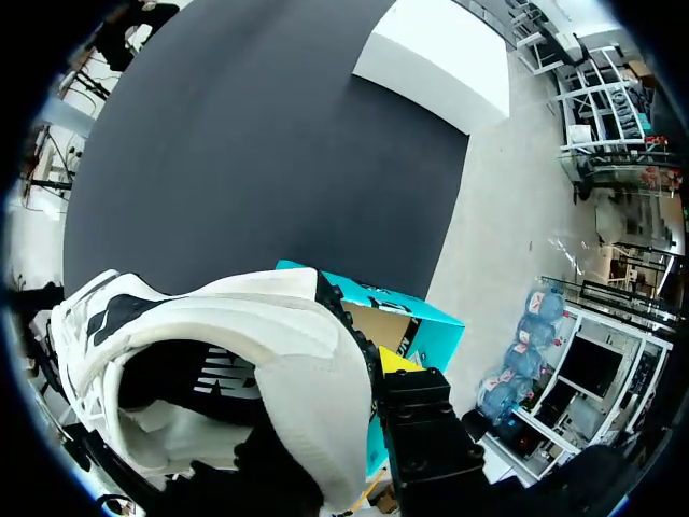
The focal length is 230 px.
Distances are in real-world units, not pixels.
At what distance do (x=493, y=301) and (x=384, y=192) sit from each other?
164.4cm

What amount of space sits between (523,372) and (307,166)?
236.5 centimetres

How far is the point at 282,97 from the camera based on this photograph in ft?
1.055

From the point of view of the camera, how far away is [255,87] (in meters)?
0.300

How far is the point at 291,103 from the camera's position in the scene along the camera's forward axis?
329mm

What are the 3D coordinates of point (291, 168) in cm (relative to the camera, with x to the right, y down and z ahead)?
(-12.0, -16.7, 35.4)

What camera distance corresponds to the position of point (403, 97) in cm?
38.5

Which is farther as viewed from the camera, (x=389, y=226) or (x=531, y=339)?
(x=531, y=339)

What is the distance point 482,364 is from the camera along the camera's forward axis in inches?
67.51

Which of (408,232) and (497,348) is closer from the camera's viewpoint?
(408,232)

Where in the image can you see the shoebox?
[415, 322]

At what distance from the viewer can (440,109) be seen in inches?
15.03

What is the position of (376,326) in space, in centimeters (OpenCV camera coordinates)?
(3.1, 12.3, 43.8)

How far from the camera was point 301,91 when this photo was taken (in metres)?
0.329

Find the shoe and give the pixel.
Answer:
[249, 354]

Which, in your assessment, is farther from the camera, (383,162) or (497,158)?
(497,158)

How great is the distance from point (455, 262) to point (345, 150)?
1.264 m

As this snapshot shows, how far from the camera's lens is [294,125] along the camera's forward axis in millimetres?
340

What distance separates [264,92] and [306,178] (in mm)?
208
